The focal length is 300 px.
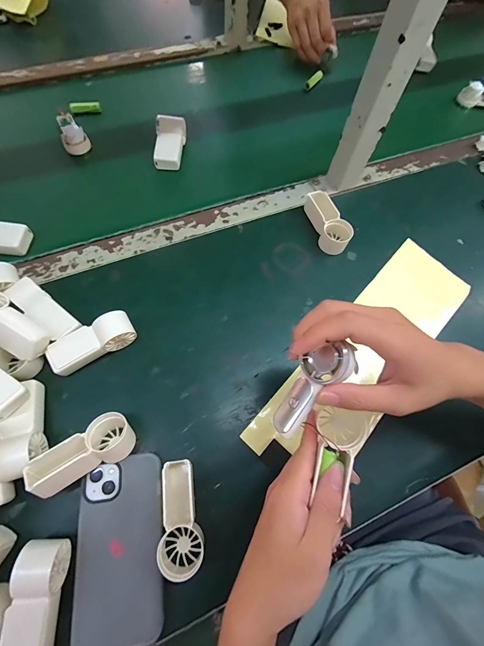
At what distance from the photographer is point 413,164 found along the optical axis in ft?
1.72

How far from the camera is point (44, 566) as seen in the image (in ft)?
0.83

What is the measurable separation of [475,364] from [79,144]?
609mm

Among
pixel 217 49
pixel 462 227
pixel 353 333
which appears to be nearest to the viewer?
pixel 353 333

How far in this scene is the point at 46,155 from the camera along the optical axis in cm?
49.3

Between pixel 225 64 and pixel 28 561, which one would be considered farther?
pixel 225 64

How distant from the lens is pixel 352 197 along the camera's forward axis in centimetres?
47.5

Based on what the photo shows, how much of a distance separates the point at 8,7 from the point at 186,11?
38.7 cm

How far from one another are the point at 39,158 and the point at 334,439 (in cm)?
59.5

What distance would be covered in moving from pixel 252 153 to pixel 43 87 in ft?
1.35

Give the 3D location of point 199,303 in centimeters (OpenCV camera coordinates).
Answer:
(-5.6, -2.6, 39.5)

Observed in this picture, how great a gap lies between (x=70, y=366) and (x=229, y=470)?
0.21m

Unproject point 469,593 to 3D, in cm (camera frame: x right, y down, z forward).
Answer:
(23.6, 28.0, 31.3)

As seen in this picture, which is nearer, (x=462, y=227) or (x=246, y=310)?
(x=246, y=310)

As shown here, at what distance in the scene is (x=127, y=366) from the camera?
0.36 meters

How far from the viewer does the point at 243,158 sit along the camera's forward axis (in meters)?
0.61

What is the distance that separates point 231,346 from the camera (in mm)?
374

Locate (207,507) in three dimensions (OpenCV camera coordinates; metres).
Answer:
(-0.035, 0.187, 0.307)

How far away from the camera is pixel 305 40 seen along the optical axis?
0.60 metres

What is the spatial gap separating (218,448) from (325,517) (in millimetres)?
133

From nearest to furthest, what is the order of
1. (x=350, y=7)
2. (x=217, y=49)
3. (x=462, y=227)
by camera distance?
1. (x=462, y=227)
2. (x=217, y=49)
3. (x=350, y=7)

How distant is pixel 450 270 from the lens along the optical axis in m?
0.44

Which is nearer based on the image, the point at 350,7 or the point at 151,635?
the point at 151,635
